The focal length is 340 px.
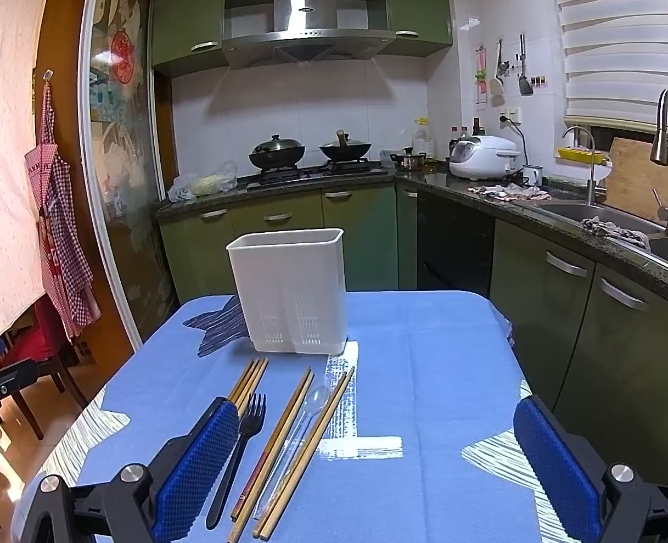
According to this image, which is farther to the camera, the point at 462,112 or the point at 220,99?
the point at 220,99

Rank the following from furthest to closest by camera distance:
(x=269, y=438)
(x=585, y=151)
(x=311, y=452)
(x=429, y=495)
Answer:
(x=585, y=151), (x=269, y=438), (x=311, y=452), (x=429, y=495)

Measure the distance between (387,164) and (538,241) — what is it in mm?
1519

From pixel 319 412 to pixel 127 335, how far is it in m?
1.188

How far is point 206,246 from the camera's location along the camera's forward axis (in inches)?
67.02

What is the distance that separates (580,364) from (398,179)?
1.304 metres

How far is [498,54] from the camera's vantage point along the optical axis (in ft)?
4.597

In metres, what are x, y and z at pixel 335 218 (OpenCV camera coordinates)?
(0.003, -0.282, 1.778)

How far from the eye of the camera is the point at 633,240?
0.533 meters

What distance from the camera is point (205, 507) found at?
23.9 cm

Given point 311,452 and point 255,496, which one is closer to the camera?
point 255,496

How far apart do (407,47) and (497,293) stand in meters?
1.712

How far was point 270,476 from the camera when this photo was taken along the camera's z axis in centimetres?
27.2

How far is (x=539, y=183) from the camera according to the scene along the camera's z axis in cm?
127.4

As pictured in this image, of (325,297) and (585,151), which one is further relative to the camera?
(585,151)

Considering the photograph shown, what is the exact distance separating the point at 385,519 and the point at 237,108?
2263 millimetres

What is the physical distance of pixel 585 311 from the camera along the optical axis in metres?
0.610

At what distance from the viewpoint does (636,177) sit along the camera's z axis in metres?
0.782

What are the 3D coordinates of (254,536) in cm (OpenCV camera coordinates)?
(-7.3, 21.2, 20.9)

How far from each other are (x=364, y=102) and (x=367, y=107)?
37 millimetres

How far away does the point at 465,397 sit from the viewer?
0.338 meters

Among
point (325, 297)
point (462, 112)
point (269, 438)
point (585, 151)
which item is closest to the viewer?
point (269, 438)

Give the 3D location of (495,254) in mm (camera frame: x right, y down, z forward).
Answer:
(497, -62, 966)
